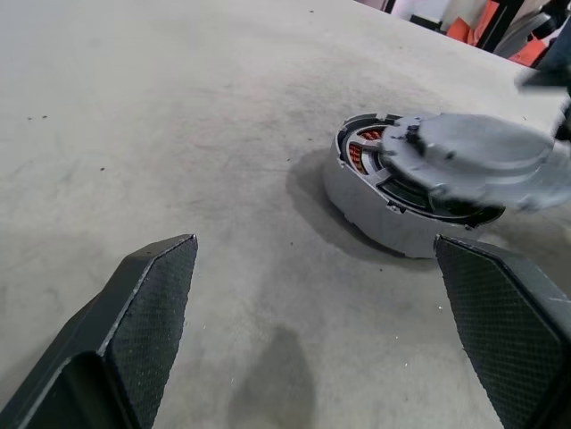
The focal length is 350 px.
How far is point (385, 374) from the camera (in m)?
0.125
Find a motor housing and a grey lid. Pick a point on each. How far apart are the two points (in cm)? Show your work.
Motor housing: at (375, 220), depth ≈ 16.0 cm
Grey lid: at (473, 161), depth ≈ 15.6 cm
Gap in the image plane ≈ 5.1 cm
Depth gap = 16.0 - 15.6 = 0.4 cm
Straight-line distance = sqrt(gap in the image plane^2 + depth gap^2) = sqrt(5.1^2 + 0.4^2) = 5.1 cm
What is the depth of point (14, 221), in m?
0.136
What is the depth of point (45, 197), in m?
0.147
